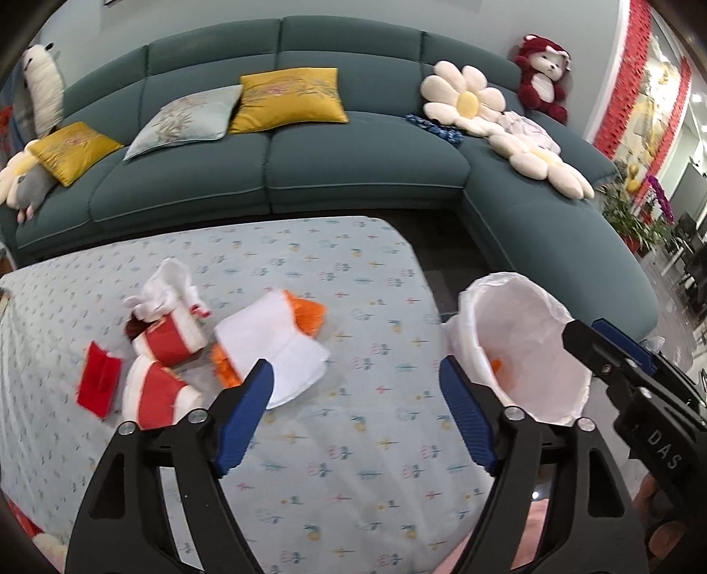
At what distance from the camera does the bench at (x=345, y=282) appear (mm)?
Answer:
381 millimetres
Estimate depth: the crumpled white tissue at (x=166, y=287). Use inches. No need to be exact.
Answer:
11 inches
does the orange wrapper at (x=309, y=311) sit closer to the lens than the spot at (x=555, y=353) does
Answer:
Yes
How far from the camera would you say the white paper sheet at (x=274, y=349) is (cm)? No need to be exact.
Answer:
29 centimetres
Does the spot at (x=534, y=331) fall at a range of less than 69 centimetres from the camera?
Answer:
Yes
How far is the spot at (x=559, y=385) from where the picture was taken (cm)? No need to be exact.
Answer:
34 centimetres
